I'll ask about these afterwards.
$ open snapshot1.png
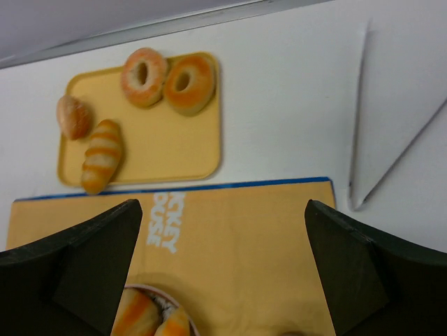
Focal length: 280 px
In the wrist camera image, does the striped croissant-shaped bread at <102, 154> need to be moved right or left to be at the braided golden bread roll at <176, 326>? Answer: Right
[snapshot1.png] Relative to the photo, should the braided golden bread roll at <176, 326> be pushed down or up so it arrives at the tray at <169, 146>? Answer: Up
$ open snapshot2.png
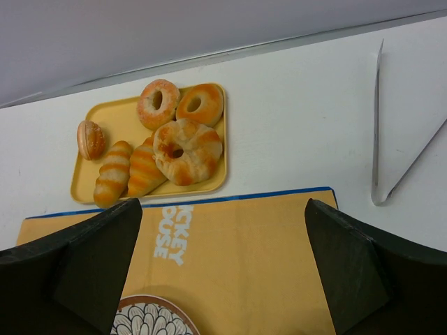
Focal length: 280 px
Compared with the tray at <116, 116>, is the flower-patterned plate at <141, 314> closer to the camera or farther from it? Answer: Closer
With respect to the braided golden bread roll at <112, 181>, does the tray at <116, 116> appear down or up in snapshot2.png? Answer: Up
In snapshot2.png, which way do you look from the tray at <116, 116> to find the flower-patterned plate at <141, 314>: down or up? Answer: Down
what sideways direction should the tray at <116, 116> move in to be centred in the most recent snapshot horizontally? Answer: Right
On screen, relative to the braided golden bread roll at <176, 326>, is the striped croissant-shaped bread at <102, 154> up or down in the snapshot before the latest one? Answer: Up
